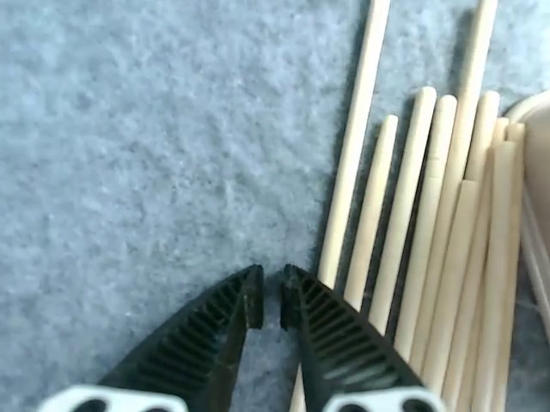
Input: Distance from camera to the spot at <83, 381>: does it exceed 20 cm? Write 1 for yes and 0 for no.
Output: 0
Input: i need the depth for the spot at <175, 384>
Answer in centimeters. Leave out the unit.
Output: 7.9
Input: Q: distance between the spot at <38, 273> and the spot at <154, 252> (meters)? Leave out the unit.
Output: 0.031
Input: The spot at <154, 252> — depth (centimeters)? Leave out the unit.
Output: 10.9
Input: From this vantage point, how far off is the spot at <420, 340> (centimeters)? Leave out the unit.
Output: 11.8
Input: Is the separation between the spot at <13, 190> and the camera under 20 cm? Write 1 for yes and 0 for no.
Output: 1
